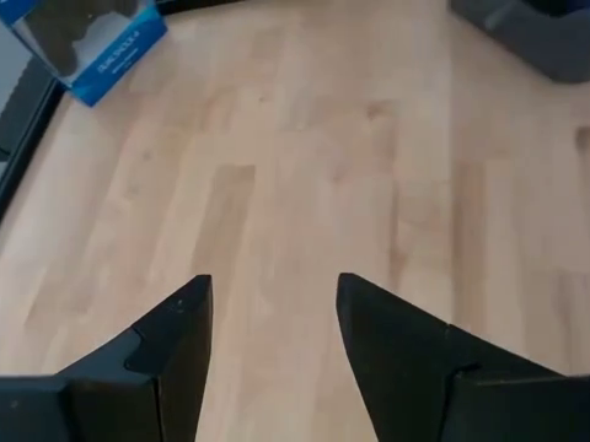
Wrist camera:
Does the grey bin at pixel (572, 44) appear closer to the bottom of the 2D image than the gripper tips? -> No.
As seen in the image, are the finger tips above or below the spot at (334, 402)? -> Above.
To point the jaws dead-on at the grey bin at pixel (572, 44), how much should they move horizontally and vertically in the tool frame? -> 26.1 cm to the right, 8.4 cm up.
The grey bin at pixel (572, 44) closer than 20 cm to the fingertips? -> No.
